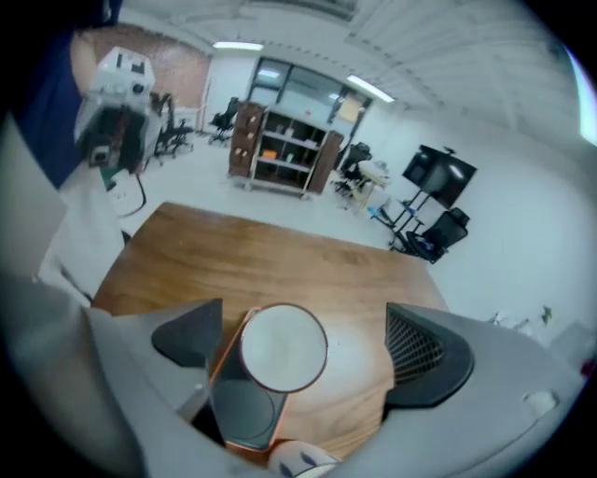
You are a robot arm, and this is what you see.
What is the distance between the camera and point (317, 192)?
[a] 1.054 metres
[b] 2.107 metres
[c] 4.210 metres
[b] 2.107 metres
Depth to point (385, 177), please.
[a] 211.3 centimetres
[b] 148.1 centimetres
[a] 211.3 centimetres
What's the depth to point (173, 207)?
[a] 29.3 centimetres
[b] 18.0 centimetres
[a] 29.3 centimetres
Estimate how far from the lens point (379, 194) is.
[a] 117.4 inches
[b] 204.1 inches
[a] 117.4 inches
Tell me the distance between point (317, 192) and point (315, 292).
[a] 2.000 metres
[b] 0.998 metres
[a] 2.000 metres
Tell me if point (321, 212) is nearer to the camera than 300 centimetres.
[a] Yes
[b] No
[a] Yes
